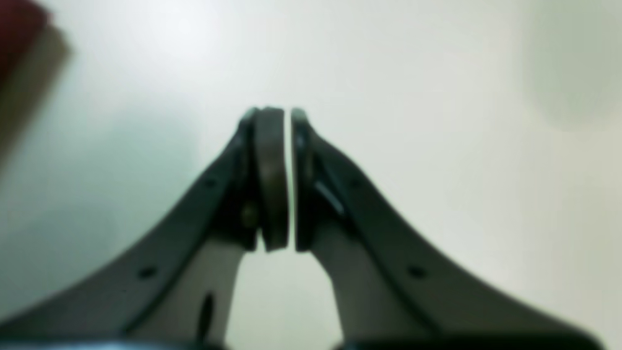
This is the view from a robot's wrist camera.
1. Between the point at 338,124 and the table at 445,88, what's the distance? Tell me briefly.
~2.9in
2. What's the distance from my viewpoint to the table at 445,88? Tell me briefly.
8.7in, roughly.
3. Give me the depth of the point at 377,68. Answer in a sentence.
The depth is 8.7in.
4. What's the straight distance from the point at 377,68 over to the point at 135,157? Tell me briefly.
Somewhere around 6.4in.
5. From this vantage point, how far off is the point at 438,115? Tell me briefly.
8.6in or so.
6. From the camera, how far is the point at 135,157? Tell me briefly.
Around 7.9in.
7. How far does the camera sit from the point at 104,120? Tell me briefly.
Around 8.0in.
8. What's the distance to the point at 338,124 from the camera position? Tell me briefly.
Approximately 8.4in.
